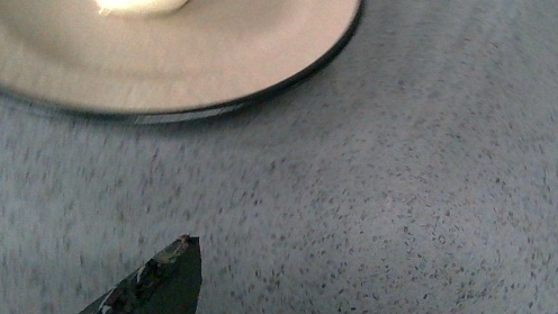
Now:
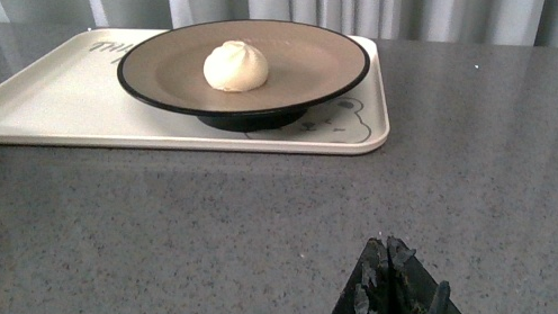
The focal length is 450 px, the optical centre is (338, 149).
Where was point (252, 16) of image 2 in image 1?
out of view
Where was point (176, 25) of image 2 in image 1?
out of view
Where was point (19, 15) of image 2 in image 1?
out of view
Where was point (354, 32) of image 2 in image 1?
out of view
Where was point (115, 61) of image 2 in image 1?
out of view
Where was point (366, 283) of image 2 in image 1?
on the gripper
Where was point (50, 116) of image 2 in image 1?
out of view
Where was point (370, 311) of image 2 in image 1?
on the gripper
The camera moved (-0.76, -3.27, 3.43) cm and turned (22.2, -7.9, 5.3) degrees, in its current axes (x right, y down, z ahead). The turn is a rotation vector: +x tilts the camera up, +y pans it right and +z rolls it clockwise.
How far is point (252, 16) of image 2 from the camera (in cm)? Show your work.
In image 1: out of view, so can't triangulate
Depth ≈ 62.6 cm
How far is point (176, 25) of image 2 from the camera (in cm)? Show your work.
In image 1: out of view, so can't triangulate
Depth ≈ 63.3 cm
